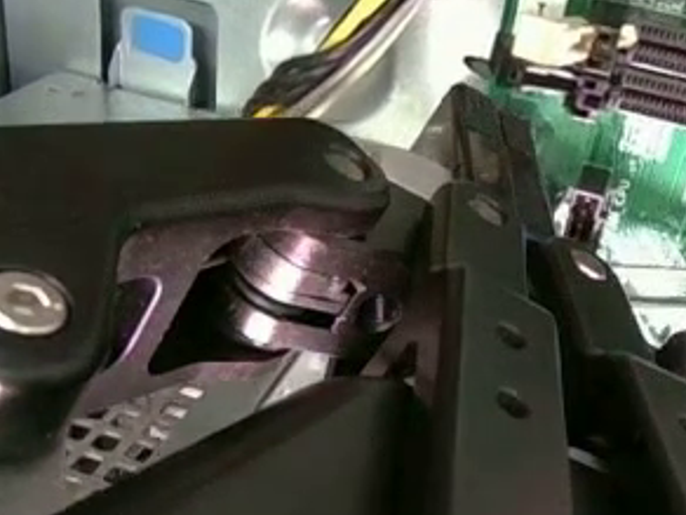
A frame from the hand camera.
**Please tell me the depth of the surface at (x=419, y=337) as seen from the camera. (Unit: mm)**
103 mm, roughly.

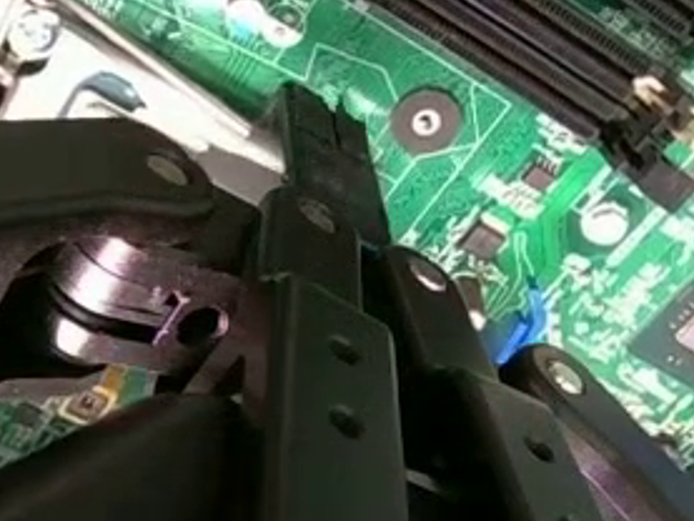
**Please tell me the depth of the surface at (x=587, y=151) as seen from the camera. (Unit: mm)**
181 mm, roughly.

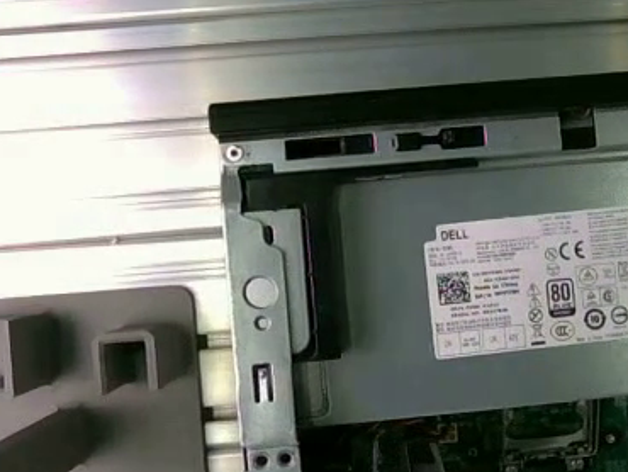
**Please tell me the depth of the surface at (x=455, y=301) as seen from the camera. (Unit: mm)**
210 mm, roughly.

